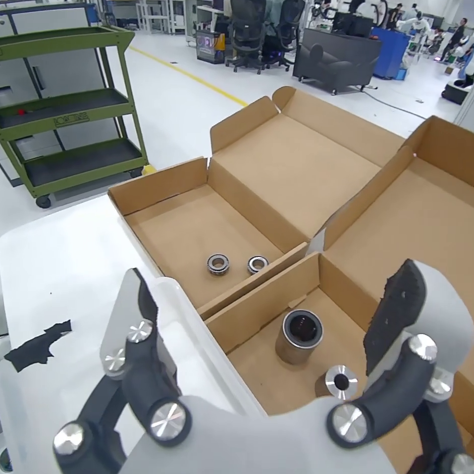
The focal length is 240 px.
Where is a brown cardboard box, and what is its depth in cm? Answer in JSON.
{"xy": [288, 160], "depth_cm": 47.6}
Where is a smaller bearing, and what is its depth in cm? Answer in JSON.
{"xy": [218, 261], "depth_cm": 41.9}
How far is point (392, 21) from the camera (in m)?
2.67
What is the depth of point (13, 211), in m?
1.22
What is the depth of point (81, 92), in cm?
121.8
